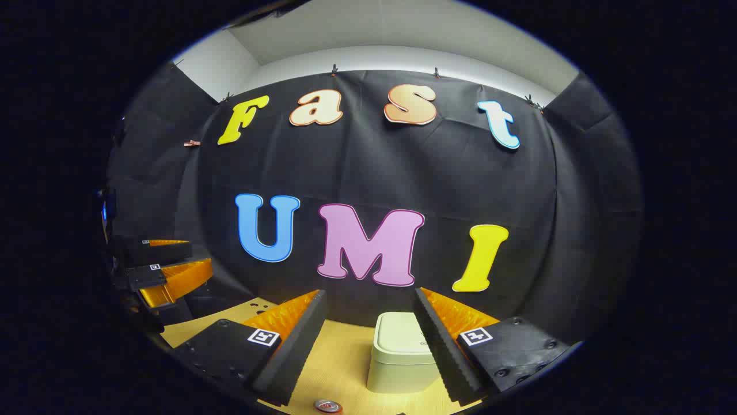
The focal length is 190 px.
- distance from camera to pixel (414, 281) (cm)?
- 59.9 cm.
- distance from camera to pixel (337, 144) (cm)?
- 61.3 cm.
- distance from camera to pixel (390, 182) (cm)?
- 59.2 cm.
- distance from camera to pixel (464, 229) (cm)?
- 55.6 cm.
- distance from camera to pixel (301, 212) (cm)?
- 64.1 cm.
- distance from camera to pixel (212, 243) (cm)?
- 72.3 cm.
